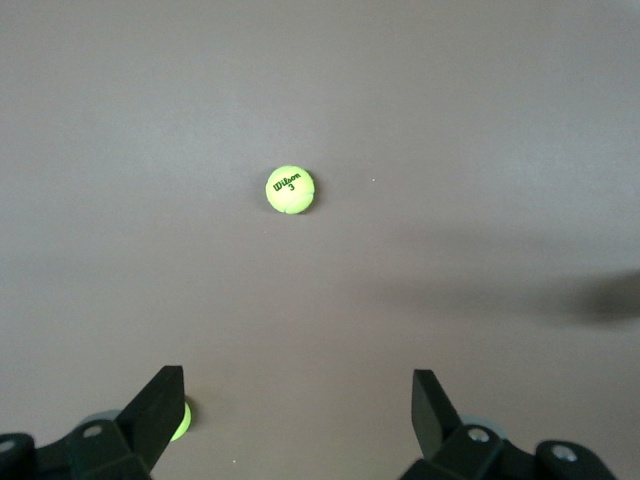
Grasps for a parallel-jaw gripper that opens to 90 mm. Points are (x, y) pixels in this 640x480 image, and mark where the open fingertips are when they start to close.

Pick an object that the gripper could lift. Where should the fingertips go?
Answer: [[289, 159], [294, 219]]

